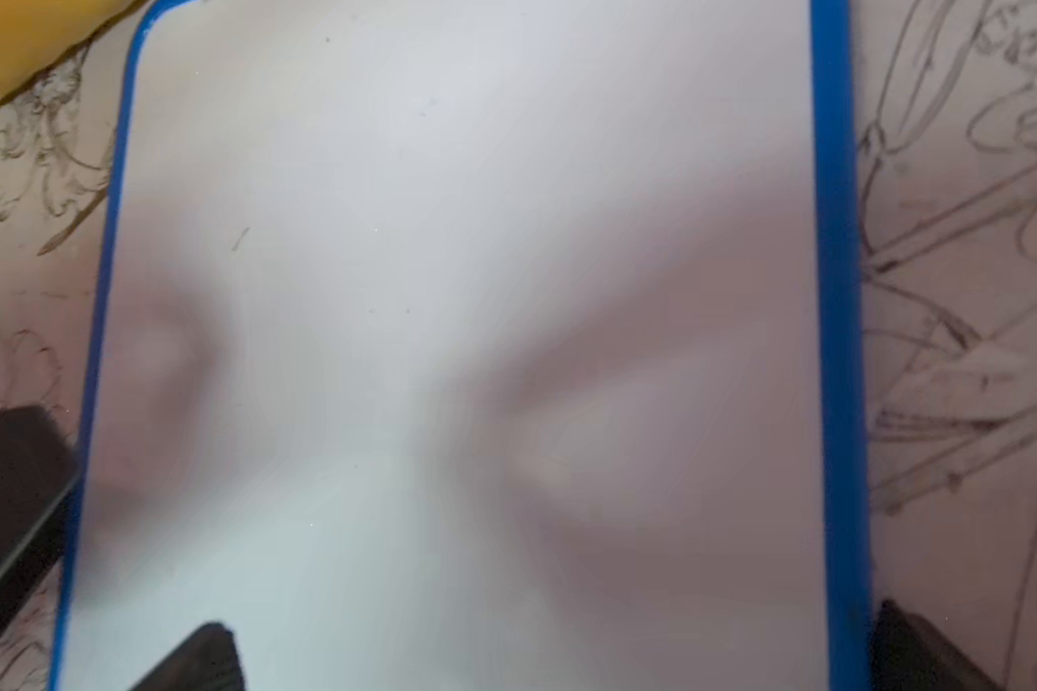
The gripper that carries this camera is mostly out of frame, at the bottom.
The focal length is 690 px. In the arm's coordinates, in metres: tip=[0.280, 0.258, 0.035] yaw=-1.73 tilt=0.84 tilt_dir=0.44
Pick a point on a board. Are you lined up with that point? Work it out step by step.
Board: at (471, 257)
Going straight down, the gripper lands at: (640, 621)
Error right in the picture ≈ -0.036 m
Error up in the picture ≈ 0.062 m
Picture right, in the arm's axes = (cos(yaw), sin(yaw)) = (cos(-1.73), sin(-1.73)) = (-0.159, -0.987)
Picture up, in the arm's axes = (-sin(yaw), cos(yaw)) = (0.987, -0.159)
Move = error right · picture right + error up · picture up = -0.036 · (-0.159, -0.987) + 0.062 · (0.987, -0.159) = (0.067, 0.026) m
Goal = tip + move = (0.280, 0.258) + (0.067, 0.026) = (0.347, 0.284) m
Length of the move = √(0.067² + 0.026²) = 0.072 m
Lined up (within 0.02 m)? 0.072 ≥ 0.02, so no
